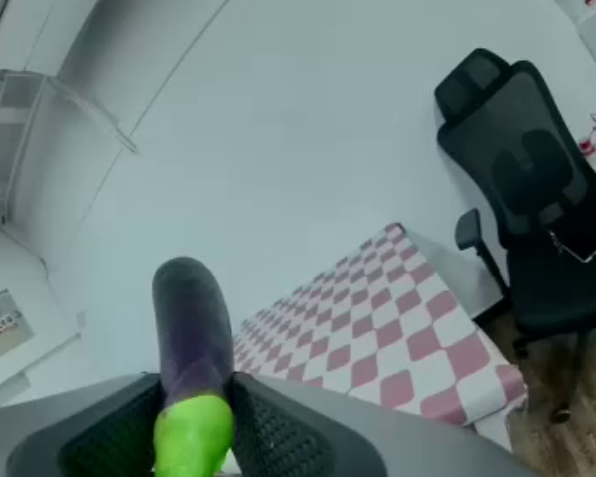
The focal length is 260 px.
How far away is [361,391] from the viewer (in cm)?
51.2

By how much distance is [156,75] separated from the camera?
3.970 ft

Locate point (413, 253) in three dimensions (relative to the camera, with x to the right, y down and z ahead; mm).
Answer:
(383, 46, 895)

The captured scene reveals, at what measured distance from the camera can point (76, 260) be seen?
5.508 feet

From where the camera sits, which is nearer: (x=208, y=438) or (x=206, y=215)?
(x=208, y=438)

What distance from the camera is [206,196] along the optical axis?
1.38 metres

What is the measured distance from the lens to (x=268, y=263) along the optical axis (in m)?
1.43

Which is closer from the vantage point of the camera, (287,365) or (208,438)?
(208,438)

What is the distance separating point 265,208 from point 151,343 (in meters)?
1.47

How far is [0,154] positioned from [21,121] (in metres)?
0.38

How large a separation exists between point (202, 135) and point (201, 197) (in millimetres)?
346

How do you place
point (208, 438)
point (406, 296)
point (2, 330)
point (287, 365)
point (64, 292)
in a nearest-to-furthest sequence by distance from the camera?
point (208, 438) < point (406, 296) < point (287, 365) < point (2, 330) < point (64, 292)

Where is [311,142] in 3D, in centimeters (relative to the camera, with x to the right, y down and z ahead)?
(7.9, -44.7, 123.8)

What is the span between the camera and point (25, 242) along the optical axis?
1678 mm

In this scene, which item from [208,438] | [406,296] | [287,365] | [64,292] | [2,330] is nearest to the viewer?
[208,438]

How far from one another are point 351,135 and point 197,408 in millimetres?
1280

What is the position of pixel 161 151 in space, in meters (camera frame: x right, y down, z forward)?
(-0.765, -0.530, 1.337)

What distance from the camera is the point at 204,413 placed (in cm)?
7.7

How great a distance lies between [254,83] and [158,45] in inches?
26.03

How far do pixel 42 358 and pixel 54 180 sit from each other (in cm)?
165.4

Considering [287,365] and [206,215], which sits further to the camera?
[206,215]

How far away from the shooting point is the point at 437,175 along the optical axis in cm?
120.3

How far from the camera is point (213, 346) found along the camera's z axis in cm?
10.2
